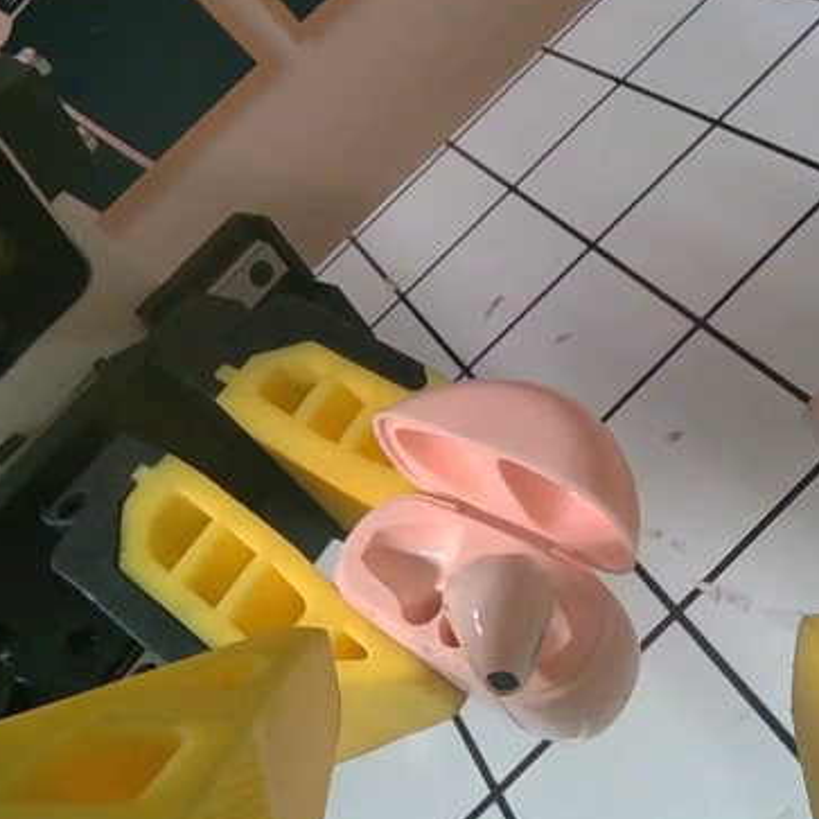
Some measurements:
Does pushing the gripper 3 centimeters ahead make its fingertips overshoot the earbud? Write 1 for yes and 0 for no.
1

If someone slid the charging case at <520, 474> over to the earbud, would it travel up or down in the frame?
down

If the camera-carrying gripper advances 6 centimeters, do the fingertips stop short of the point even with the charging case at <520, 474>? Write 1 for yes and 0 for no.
0

